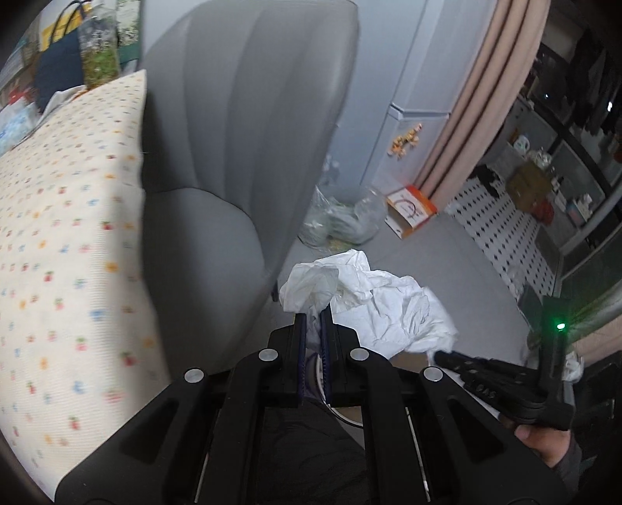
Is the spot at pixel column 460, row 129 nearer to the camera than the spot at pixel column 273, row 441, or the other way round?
The spot at pixel column 273, row 441
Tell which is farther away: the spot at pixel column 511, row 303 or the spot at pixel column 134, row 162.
The spot at pixel column 511, row 303
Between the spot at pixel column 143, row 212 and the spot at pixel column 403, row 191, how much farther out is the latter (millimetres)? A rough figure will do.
Around 698 mm
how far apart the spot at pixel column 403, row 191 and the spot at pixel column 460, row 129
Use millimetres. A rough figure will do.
Around 454 mm
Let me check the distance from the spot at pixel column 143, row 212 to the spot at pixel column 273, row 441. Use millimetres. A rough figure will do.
Around 530 mm
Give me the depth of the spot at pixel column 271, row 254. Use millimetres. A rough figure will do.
Around 423 mm
